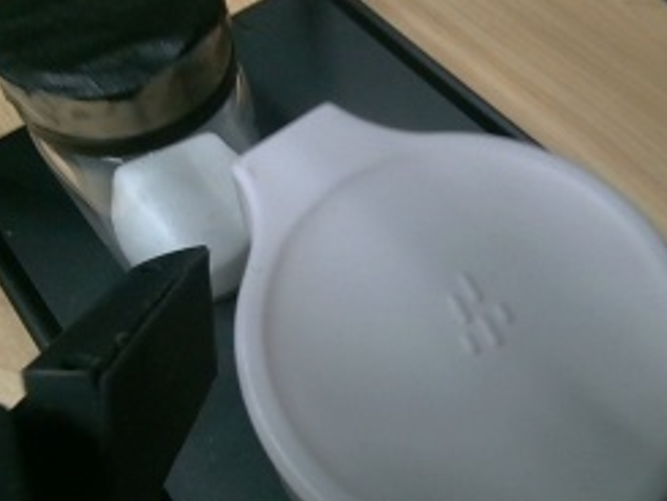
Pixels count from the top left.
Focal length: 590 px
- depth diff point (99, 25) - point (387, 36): -14.3 centimeters
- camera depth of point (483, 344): 7.2 centimeters
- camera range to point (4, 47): 13.3 centimeters
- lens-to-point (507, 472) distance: 6.4 centimeters
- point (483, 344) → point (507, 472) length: 1.5 centimeters
